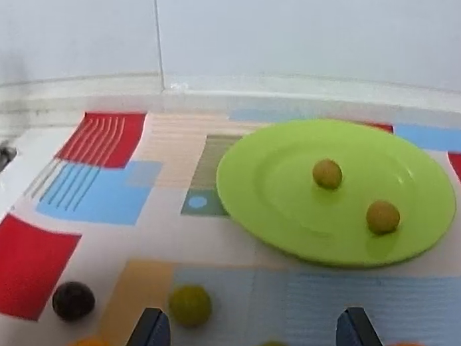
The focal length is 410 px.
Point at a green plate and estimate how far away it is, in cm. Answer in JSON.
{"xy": [267, 189], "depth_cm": 37.2}
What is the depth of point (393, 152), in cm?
40.5
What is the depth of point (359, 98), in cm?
44.8
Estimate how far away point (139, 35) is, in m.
0.434
